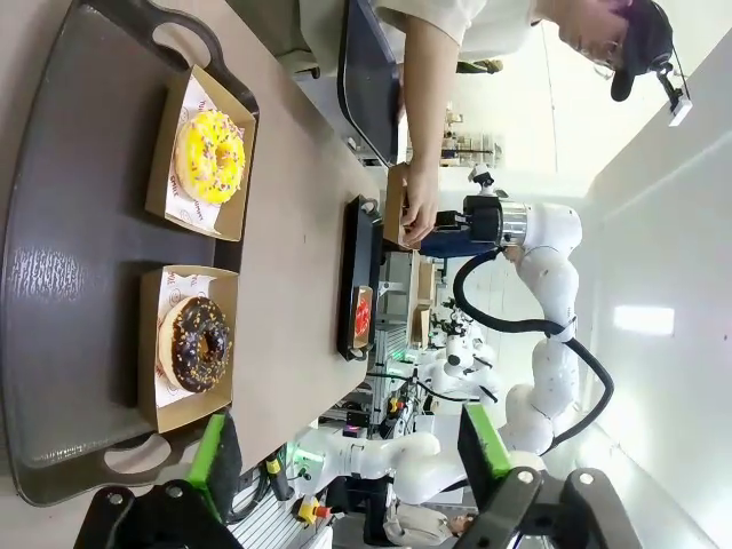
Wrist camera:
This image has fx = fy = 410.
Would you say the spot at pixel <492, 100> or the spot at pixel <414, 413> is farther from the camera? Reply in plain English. Of the spot at pixel <492, 100> and the spot at pixel <414, 413>, the one sitting further away is the spot at pixel <492, 100>.
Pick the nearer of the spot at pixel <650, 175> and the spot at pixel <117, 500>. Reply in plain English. Of the spot at pixel <117, 500> and the spot at pixel <650, 175>, the one nearer the lens is the spot at pixel <117, 500>.
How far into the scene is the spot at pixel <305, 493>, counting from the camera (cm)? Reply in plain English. The depth of the spot at pixel <305, 493> is 109.0 cm.
